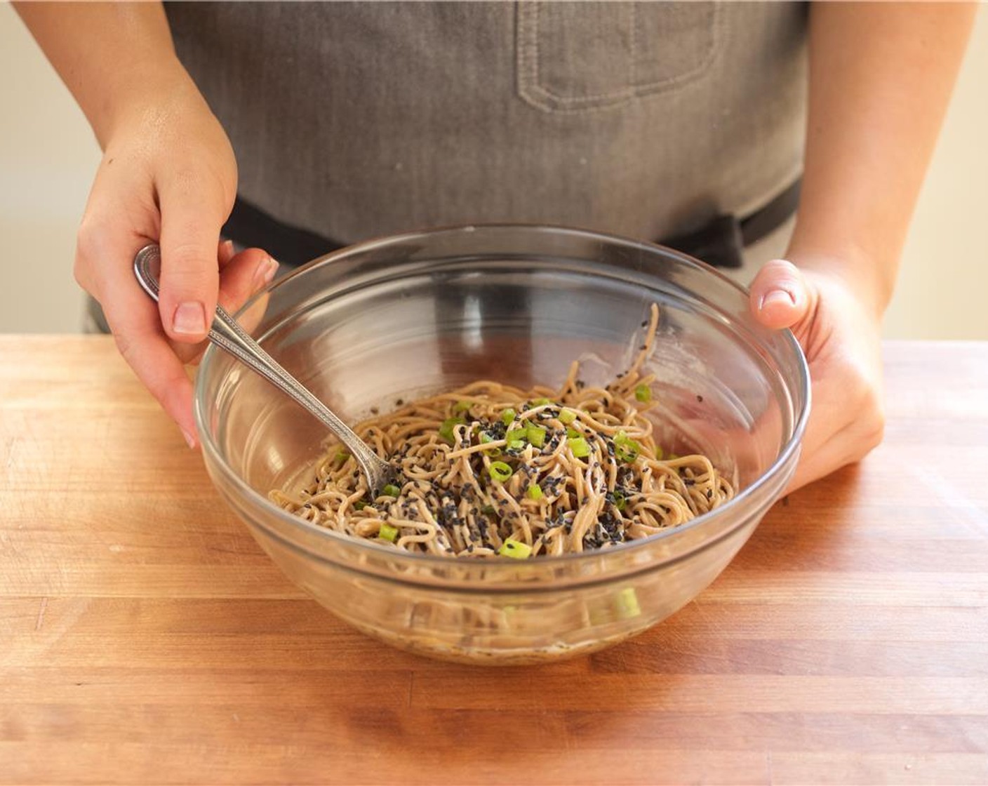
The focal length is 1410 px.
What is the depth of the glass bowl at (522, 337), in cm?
63.0
